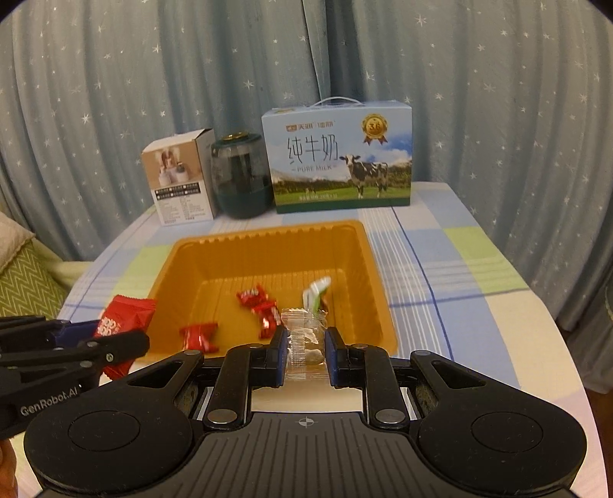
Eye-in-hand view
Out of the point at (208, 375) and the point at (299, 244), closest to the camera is the point at (208, 375).
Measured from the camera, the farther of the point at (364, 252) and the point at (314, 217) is the point at (314, 217).
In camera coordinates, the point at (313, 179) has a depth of 53.3cm.
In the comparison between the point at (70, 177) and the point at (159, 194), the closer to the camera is the point at (159, 194).
